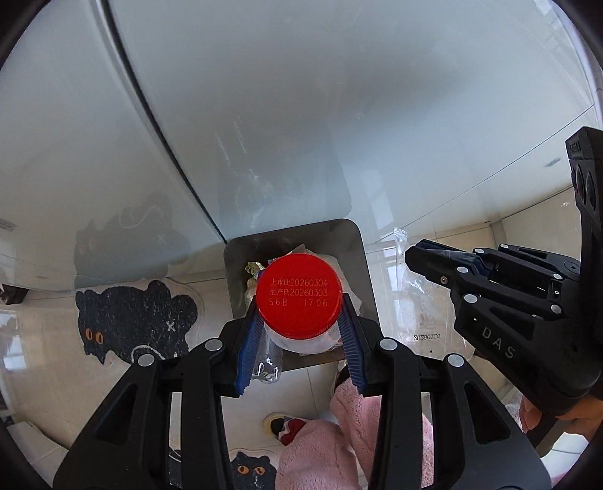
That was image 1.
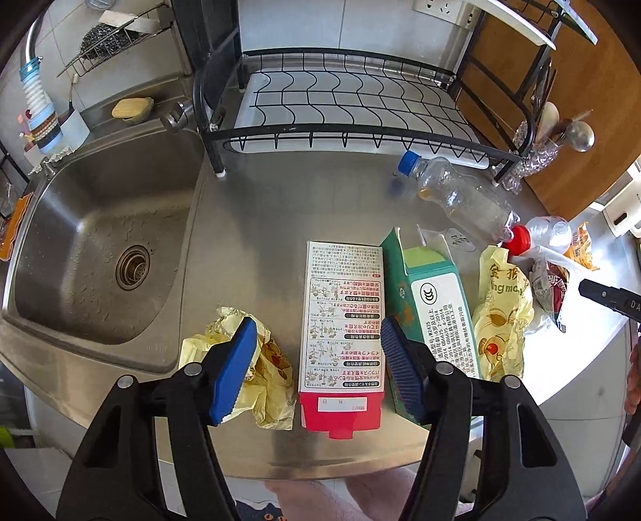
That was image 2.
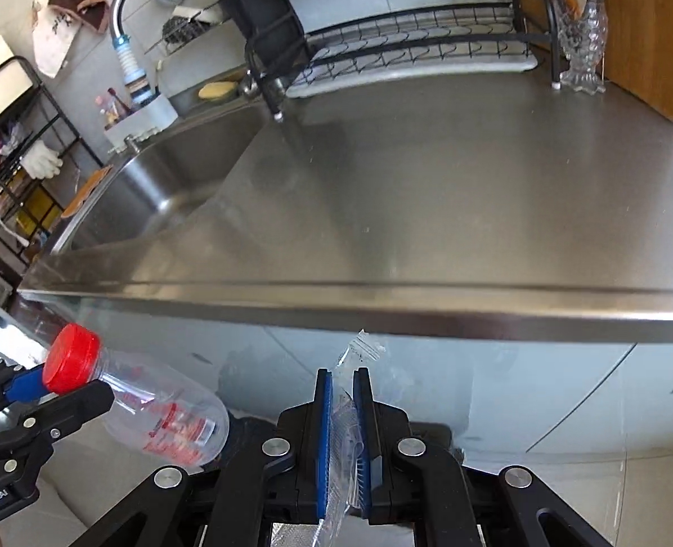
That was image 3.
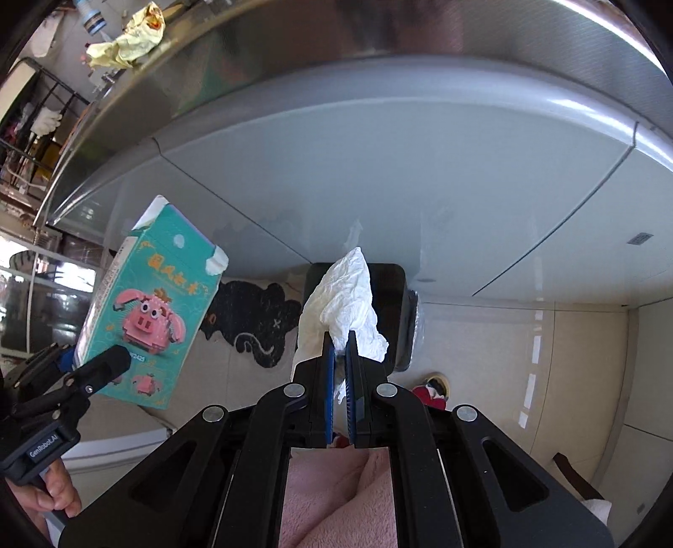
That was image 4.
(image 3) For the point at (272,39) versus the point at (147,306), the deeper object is the point at (272,39).
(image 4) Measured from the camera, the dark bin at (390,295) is 46 centimeters away.
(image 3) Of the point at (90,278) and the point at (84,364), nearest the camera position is the point at (84,364).
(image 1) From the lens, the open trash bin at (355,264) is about 34 centimeters away.
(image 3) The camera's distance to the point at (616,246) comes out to 19 centimeters.
